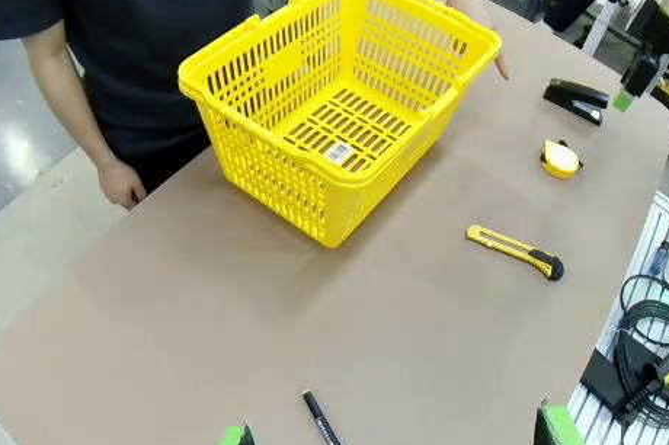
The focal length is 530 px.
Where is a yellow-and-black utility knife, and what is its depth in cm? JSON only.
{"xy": [544, 262], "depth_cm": 69.0}
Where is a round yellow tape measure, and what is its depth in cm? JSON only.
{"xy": [560, 162], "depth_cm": 78.4}
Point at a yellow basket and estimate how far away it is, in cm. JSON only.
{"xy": [325, 96], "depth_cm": 79.1}
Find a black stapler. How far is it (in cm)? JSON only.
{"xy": [579, 99], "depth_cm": 85.5}
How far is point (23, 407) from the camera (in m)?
0.51
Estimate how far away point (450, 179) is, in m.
0.75
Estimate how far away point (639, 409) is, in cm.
74.3
